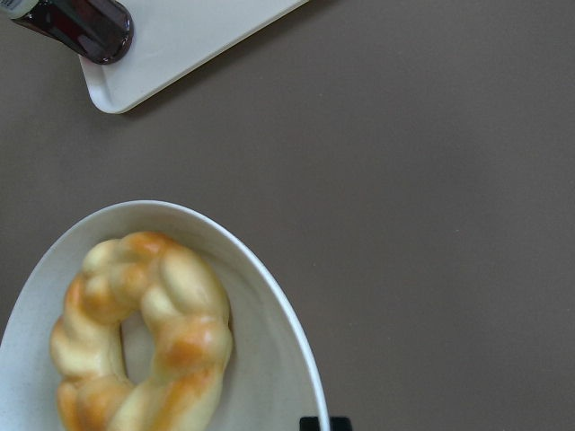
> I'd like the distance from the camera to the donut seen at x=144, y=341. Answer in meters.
roughly 0.220 m
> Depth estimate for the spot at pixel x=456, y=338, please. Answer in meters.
roughly 0.290 m
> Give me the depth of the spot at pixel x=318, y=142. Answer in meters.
roughly 0.336 m
